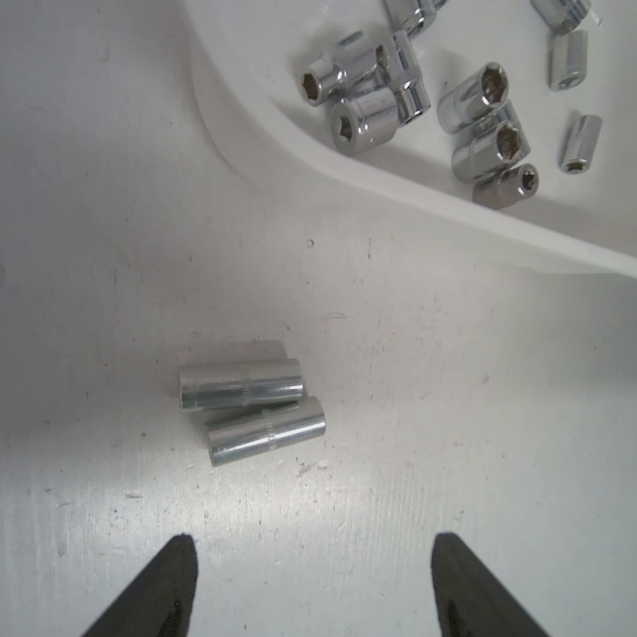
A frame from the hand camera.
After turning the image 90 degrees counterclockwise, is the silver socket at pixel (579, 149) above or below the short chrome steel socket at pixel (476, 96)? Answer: above
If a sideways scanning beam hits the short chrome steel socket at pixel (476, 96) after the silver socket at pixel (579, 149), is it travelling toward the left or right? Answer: left
